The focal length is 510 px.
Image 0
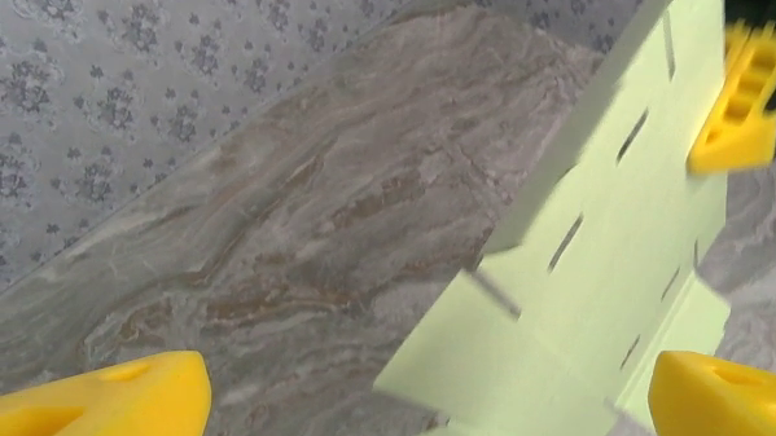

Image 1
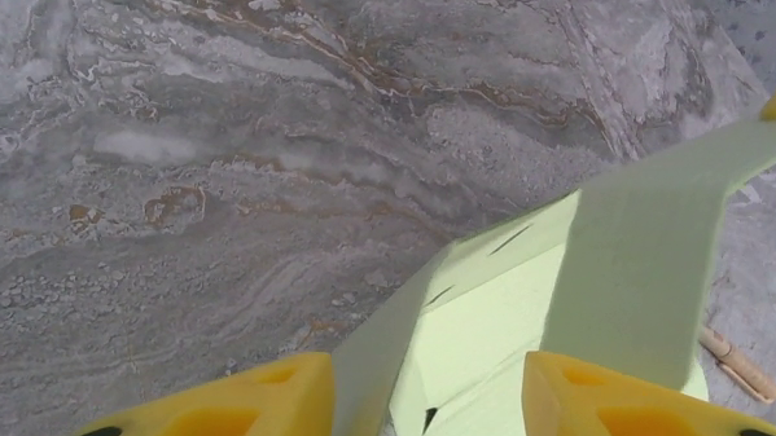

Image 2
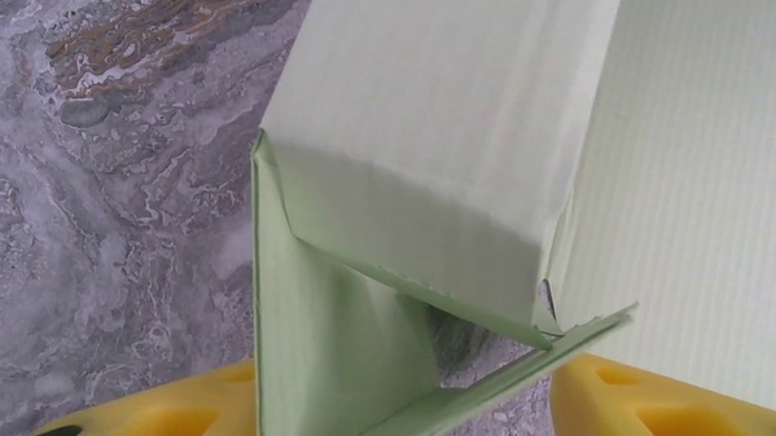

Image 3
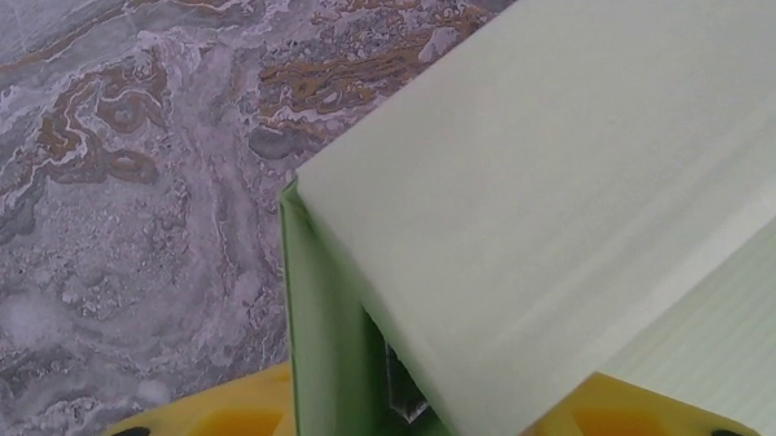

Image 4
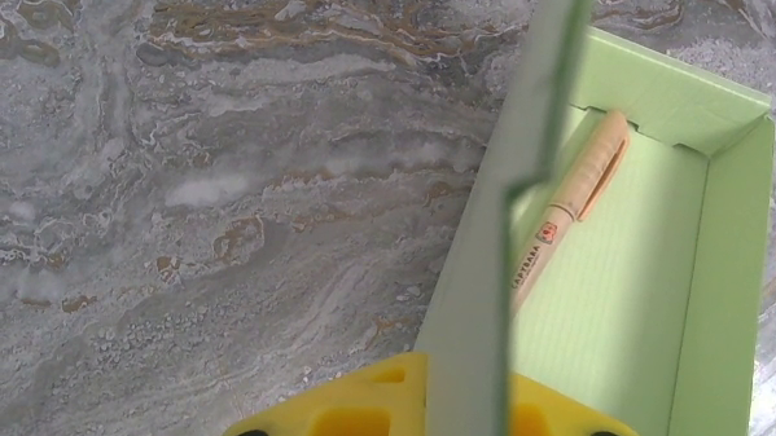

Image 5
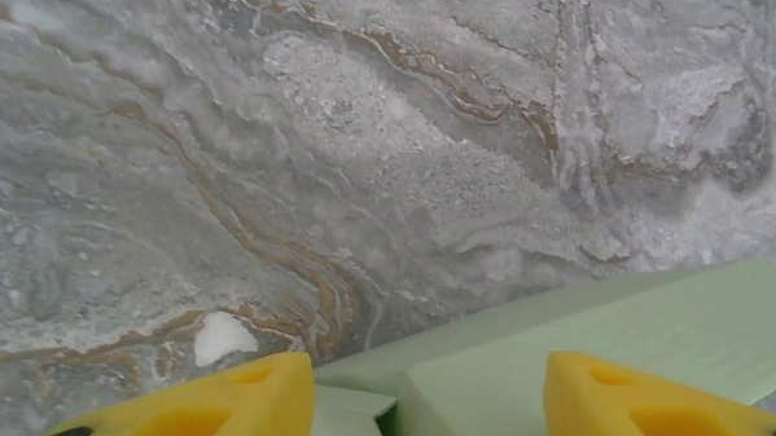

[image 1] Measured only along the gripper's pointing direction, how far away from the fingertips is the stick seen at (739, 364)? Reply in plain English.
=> Depth-wise, along the approach, the stick seen at (739, 364) lies in front of the fingers by 0.185 m.
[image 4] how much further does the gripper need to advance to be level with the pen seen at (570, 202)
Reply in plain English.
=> Depth-wise, along the approach, the pen seen at (570, 202) lies in front of the fingers by 0.118 m.
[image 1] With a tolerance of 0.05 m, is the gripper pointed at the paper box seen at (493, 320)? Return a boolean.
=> False
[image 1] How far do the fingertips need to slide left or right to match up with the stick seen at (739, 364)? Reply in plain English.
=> The left/right displacement of the stick seen at (739, 364) relative to the tool tip is 0.208 m to the right.
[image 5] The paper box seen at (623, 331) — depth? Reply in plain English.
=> The distance between the lens and the paper box seen at (623, 331) is 0.139 m.
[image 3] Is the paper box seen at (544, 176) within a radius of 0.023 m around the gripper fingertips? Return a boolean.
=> False
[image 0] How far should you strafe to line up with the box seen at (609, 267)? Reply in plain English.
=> Seen from the wrist camera, the box seen at (609, 267) is offset from the fingertips by 0.072 m to the right.
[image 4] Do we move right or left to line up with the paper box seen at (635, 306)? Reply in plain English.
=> To grasp the paper box seen at (635, 306), the jaws have to slide right.
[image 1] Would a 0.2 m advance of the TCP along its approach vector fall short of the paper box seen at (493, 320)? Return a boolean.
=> False
